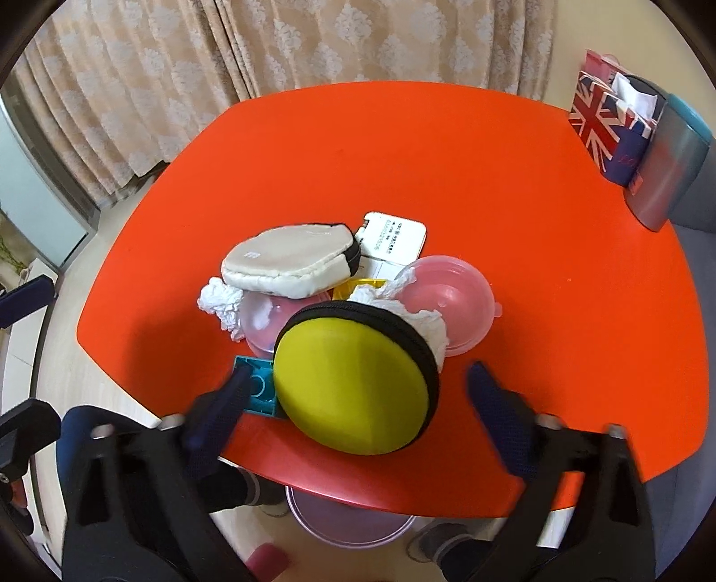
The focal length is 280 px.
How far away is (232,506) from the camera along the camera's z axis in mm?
313

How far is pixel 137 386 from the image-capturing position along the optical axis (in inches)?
6.55

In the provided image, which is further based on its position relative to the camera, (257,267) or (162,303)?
(162,303)

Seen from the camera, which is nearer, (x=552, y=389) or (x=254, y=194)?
(x=552, y=389)

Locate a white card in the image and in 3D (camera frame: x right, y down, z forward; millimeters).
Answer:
[392,235], at (25, -39, 191)

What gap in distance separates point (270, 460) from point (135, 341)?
16.9cm

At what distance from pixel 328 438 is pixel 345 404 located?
26 mm

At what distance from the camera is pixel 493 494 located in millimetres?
107

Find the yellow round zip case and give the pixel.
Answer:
(353,375)

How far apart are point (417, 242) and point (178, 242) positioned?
231mm

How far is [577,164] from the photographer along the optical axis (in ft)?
0.729

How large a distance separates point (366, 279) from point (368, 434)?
86 mm

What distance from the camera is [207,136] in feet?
1.186

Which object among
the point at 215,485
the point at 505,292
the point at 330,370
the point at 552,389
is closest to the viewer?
the point at 330,370

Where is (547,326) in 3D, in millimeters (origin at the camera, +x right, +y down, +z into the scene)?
(125, 24, 149)

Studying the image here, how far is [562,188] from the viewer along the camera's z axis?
205mm

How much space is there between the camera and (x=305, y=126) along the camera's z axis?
1.011ft

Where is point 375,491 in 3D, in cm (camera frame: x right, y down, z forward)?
(1.0, 10.9, 12.0)

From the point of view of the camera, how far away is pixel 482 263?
7.03 inches
